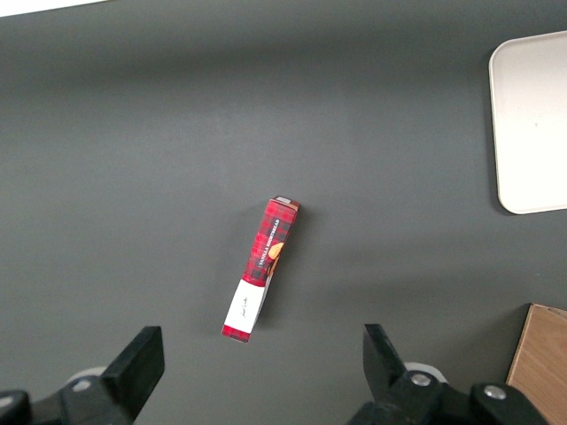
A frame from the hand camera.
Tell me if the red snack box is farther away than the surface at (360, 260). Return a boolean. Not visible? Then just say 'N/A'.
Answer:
false
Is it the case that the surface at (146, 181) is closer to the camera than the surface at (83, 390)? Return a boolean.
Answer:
false
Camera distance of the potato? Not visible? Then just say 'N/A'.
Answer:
N/A
